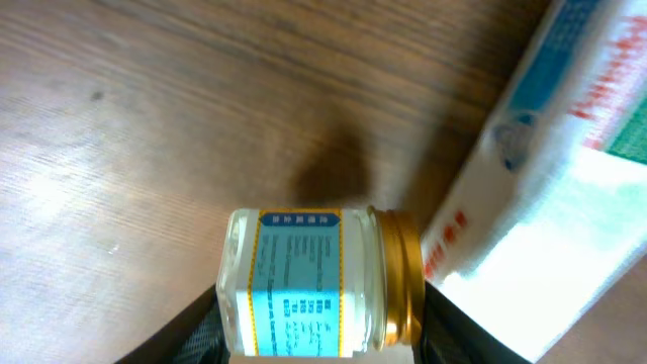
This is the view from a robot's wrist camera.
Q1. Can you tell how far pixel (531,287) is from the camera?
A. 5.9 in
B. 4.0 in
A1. B.

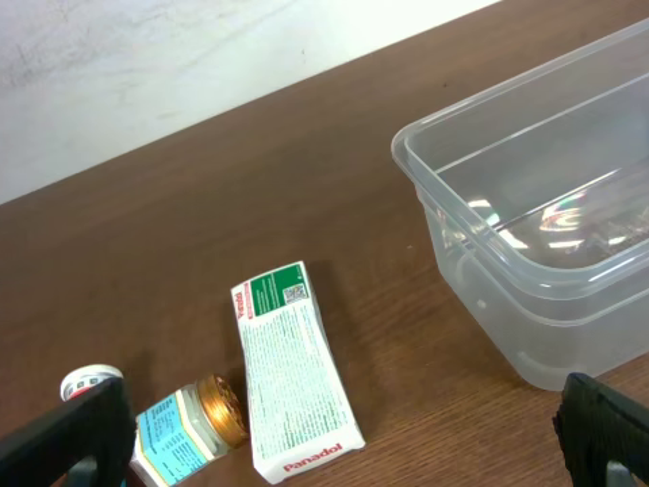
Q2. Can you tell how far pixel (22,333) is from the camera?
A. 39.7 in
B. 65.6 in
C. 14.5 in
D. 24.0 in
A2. C.

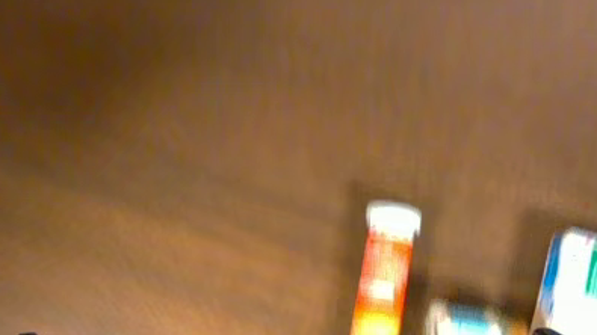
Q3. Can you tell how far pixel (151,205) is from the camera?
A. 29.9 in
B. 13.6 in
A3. B.

